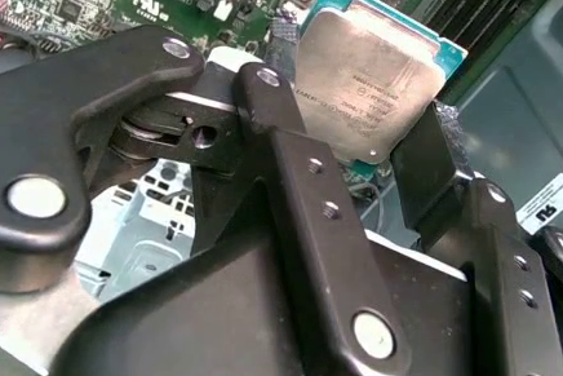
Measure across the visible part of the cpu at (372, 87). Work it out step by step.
True size: about 4.1 cm
Edge pixels: (297, 42), (419, 115)
Size in the image = sqrt((419 - 297)^2 + (115 - 42)^2) = 142 px
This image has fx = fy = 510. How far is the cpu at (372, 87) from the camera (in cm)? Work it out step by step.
Depth = focal length * true size / size in the image = 510 * 4.1 / 142 = 14.7 cm
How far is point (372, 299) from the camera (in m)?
0.065
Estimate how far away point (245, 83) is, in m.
0.105
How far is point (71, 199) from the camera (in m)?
0.061
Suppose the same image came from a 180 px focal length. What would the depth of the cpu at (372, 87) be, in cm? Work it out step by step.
Depth = focal length * true size / size in the image = 180 * 4.1 / 142 = 5.2 cm
